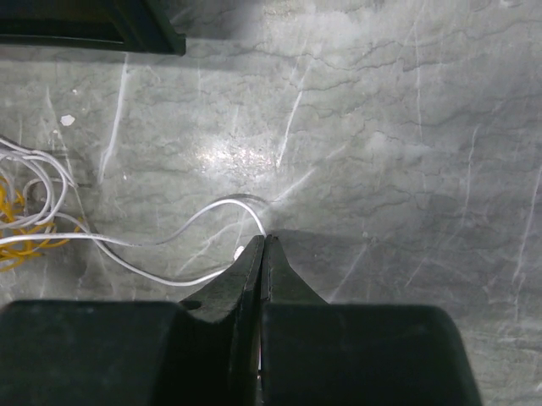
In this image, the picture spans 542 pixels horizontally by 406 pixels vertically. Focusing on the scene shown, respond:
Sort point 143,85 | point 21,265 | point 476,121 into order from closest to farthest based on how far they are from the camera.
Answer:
point 476,121, point 143,85, point 21,265

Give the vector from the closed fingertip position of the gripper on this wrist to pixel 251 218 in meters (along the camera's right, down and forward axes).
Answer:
(-0.006, -0.011, 0.004)

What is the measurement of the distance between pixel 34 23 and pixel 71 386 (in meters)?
0.124

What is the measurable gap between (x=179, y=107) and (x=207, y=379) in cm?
11.9

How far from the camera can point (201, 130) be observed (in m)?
0.144

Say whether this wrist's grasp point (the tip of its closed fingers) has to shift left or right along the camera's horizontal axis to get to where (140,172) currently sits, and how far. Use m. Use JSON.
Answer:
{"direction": "left", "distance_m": 0.060}

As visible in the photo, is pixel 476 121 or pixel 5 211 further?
pixel 5 211

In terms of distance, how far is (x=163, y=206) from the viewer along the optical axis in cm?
16.3

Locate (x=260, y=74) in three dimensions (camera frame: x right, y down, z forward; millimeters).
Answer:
(-7, -49, 129)

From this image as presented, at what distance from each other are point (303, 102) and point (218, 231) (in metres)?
0.072

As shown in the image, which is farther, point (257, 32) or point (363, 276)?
point (363, 276)

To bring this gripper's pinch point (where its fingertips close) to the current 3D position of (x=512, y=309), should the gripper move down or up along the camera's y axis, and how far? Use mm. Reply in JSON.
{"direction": "down", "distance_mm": 27}

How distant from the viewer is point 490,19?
106 millimetres

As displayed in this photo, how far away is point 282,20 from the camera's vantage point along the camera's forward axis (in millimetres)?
121

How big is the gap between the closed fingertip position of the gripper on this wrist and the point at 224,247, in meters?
0.024

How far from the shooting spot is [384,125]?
12.5 cm

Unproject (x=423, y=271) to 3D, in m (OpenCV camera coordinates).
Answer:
(0.062, 0.030, 0.141)

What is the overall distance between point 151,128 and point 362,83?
93mm

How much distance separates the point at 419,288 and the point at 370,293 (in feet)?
0.070

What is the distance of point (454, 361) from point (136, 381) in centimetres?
2.9

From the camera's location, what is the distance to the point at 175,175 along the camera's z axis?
155 mm

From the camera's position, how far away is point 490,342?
14.5 centimetres

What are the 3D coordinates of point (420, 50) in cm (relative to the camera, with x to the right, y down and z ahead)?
(4.9, -5.2, 11.3)

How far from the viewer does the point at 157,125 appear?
148 mm

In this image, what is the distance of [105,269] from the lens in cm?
18.8

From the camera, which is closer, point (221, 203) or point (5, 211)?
point (221, 203)

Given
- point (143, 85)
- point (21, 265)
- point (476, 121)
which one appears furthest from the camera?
point (21, 265)
